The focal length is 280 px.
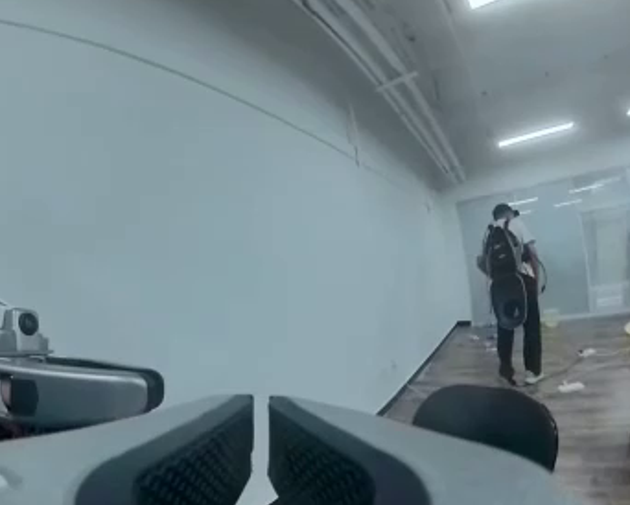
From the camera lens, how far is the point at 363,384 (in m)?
1.875

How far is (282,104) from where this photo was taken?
5.199ft

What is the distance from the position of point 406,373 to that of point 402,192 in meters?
1.920

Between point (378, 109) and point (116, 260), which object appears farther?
point (378, 109)

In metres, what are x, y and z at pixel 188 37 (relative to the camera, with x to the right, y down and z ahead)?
(-0.573, -1.069, 1.072)

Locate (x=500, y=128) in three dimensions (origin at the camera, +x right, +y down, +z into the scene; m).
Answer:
(3.179, -2.055, 4.205)

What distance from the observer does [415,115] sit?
264.6 cm

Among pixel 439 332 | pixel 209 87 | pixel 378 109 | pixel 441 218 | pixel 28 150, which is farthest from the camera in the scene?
pixel 441 218

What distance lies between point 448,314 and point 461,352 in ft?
3.343

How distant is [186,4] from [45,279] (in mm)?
1504

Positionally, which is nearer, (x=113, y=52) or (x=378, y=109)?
(x=113, y=52)

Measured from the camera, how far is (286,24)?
180.6 cm

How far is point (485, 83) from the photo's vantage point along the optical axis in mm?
3396

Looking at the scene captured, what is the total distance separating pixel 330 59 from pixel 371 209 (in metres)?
1.427

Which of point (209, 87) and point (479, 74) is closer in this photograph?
point (209, 87)

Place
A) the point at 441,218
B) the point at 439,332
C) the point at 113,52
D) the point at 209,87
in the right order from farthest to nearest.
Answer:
the point at 441,218 → the point at 439,332 → the point at 209,87 → the point at 113,52

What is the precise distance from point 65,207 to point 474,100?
504.6 cm

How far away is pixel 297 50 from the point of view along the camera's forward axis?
185.6 centimetres

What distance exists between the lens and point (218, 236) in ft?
3.554

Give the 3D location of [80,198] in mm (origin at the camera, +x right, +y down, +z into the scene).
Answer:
(-716, -175, 662)

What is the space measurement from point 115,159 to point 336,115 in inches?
70.75

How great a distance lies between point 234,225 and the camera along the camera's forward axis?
116.2 centimetres

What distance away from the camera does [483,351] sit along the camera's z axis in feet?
10.847
